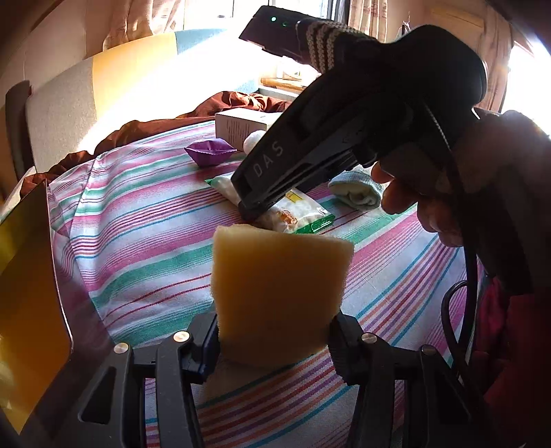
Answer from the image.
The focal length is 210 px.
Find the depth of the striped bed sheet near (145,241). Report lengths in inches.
5.9 inches
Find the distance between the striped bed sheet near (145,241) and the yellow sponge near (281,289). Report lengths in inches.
5.2 inches
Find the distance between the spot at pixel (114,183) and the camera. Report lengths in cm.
21.4 centimetres
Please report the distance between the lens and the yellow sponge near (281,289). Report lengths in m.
0.076 metres
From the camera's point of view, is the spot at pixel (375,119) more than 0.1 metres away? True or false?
false
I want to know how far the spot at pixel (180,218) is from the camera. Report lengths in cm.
17.3 centimetres
